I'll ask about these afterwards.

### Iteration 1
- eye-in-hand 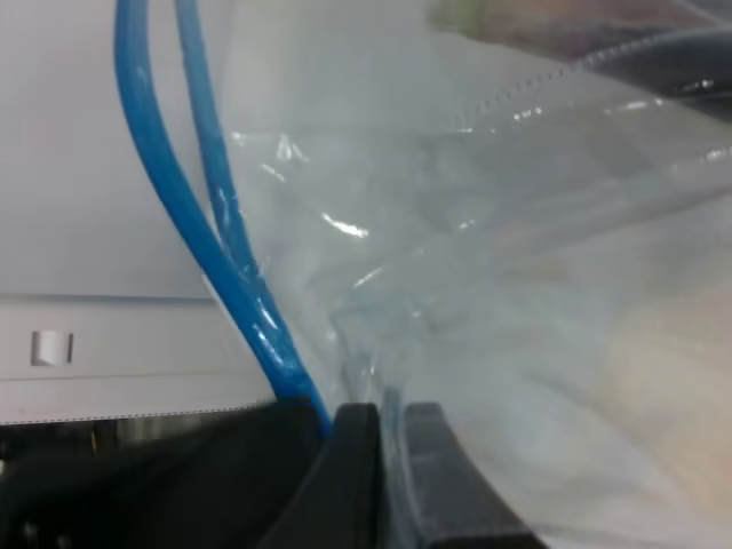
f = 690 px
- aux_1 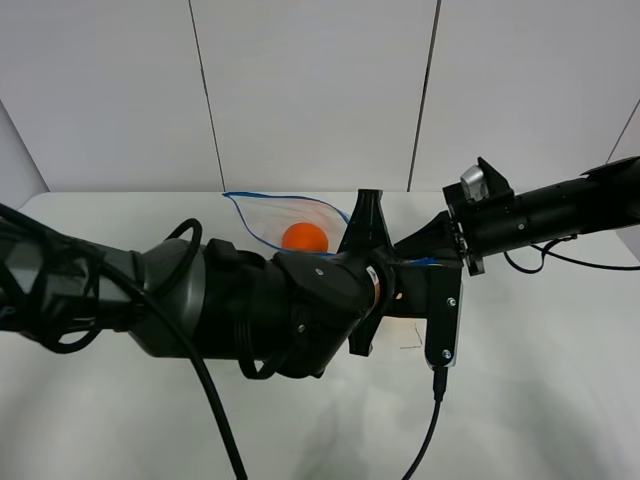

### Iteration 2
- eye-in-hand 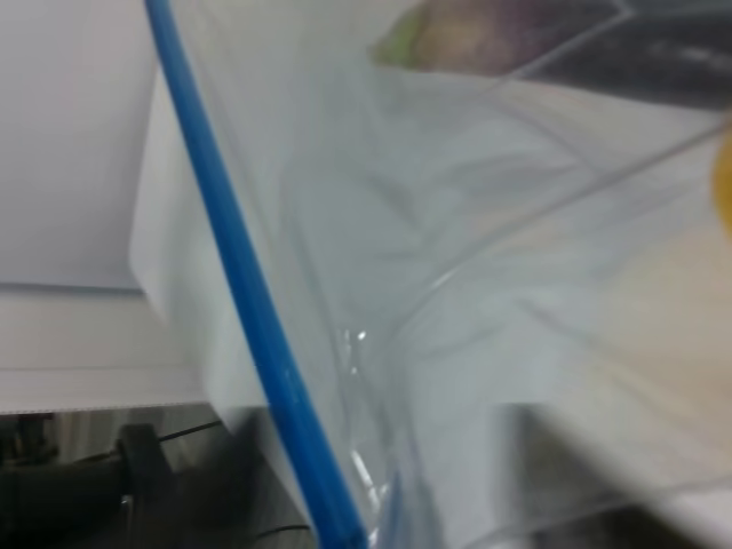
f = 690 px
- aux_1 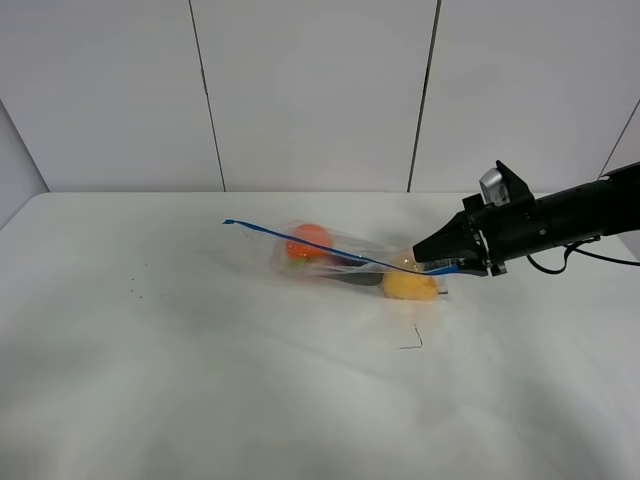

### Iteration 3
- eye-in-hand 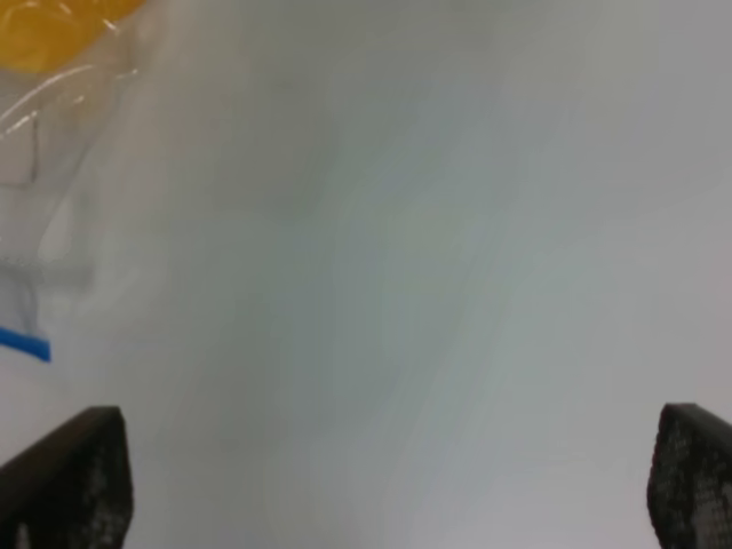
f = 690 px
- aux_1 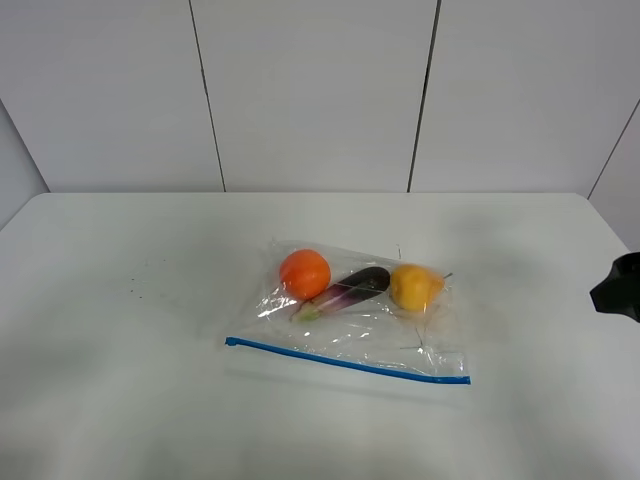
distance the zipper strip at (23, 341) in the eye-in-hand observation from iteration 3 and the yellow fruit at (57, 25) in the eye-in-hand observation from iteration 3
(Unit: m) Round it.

0.15 meters.

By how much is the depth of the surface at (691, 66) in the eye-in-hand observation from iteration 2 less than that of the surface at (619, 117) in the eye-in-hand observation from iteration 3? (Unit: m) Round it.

0.08 meters.

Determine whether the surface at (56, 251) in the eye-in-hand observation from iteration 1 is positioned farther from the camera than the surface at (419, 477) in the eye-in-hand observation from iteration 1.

Yes.

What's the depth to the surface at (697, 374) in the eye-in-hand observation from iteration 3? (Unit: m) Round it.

0.34 meters.

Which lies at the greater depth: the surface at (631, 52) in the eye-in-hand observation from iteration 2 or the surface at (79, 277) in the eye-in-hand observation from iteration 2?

The surface at (79, 277) in the eye-in-hand observation from iteration 2.

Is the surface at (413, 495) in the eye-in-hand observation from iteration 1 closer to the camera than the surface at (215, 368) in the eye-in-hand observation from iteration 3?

Yes.

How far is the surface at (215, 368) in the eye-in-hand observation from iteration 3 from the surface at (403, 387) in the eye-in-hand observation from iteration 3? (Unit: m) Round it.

0.09 meters.

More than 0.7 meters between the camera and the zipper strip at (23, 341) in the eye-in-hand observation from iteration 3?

No.

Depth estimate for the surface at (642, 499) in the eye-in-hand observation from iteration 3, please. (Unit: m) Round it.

0.33 meters.

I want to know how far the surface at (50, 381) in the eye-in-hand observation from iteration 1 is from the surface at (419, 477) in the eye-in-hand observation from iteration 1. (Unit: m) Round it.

1.54 meters.

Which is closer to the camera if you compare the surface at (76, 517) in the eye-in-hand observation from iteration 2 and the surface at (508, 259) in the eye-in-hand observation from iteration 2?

The surface at (508, 259) in the eye-in-hand observation from iteration 2.

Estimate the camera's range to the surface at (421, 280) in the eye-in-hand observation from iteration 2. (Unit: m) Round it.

0.38 meters.

